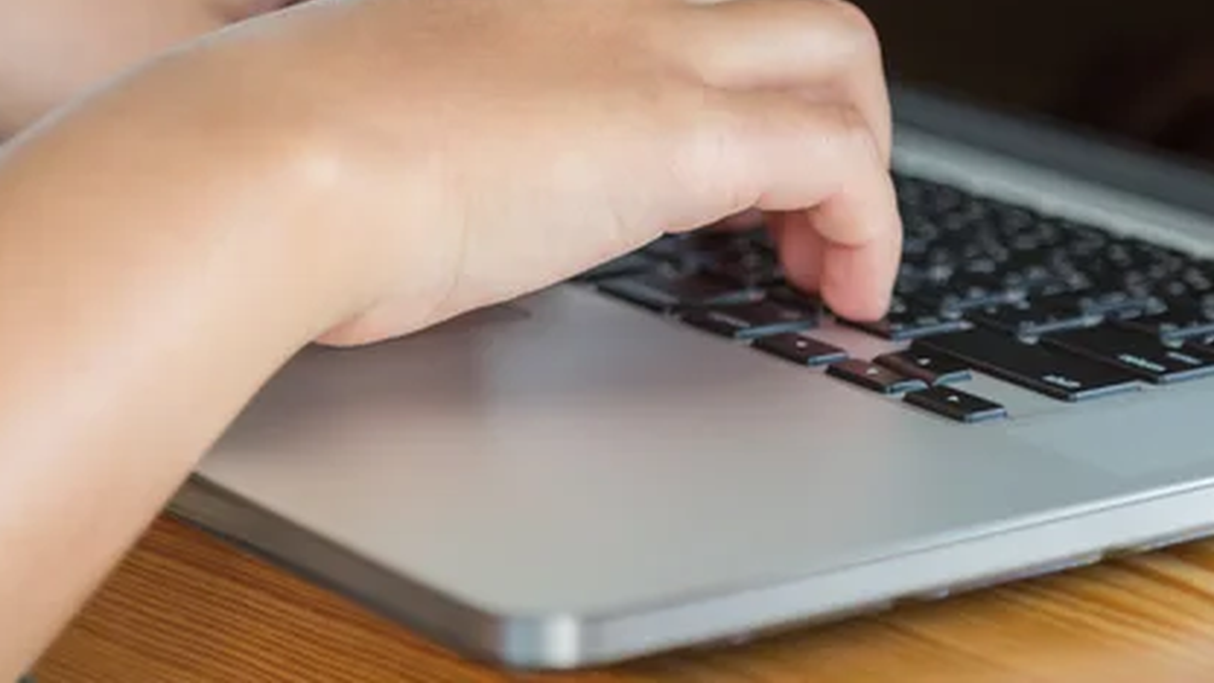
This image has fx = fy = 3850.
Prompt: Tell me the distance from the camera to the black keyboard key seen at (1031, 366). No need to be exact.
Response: About 0.57 m.

